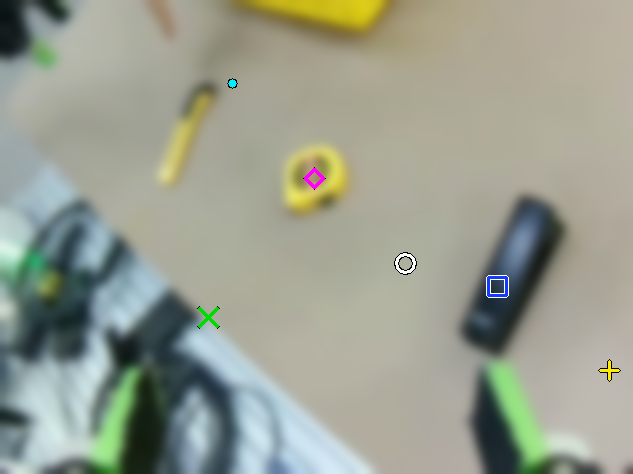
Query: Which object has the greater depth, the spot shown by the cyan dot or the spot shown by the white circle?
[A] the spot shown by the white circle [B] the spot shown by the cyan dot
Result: B
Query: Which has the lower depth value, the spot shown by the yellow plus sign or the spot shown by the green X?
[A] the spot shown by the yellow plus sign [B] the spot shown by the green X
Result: A
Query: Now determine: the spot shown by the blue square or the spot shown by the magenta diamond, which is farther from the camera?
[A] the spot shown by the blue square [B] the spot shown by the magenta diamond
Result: B
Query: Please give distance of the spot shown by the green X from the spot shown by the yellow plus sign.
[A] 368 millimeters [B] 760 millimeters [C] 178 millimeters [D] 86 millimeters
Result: A
